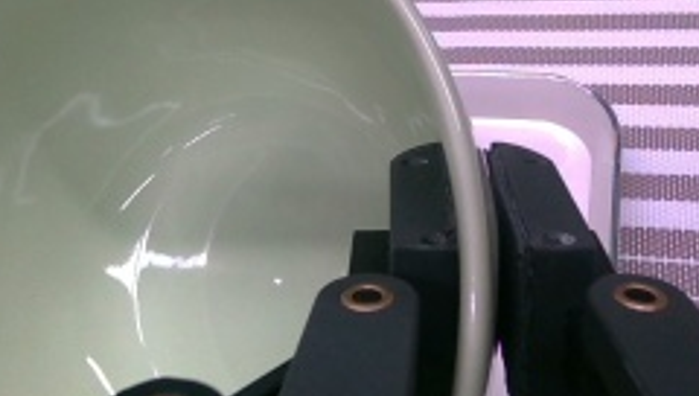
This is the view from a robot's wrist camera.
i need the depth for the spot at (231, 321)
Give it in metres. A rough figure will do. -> It's about 0.16 m away.
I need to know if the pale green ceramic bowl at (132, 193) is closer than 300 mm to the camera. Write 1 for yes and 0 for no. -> 1
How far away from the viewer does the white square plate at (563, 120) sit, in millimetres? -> Maybe 224 mm.
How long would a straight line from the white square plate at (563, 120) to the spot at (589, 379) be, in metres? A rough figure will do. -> Around 0.17 m, point to point.
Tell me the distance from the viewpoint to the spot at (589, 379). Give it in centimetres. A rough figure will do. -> I'd estimate 7 cm.
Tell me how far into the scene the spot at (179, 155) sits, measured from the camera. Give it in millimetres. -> The spot at (179, 155) sits about 168 mm away.
